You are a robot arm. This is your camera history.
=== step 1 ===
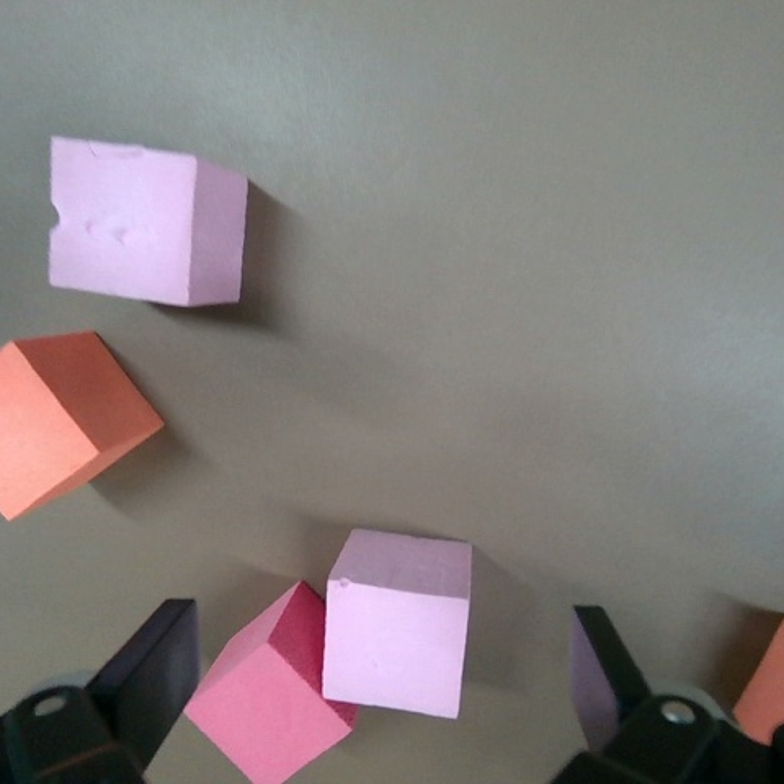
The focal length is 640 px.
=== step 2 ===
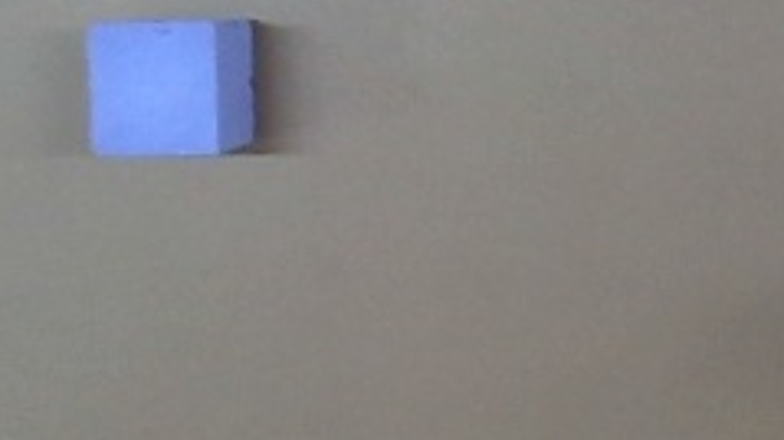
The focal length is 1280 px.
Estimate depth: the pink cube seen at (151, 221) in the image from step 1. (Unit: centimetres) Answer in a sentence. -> Measured from the camera, the pink cube seen at (151, 221) in the image from step 1 is 25.7 centimetres away.
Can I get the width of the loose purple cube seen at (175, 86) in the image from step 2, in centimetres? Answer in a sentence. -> The span of the loose purple cube seen at (175, 86) in the image from step 2 from edge to edge is 7.5 centimetres.
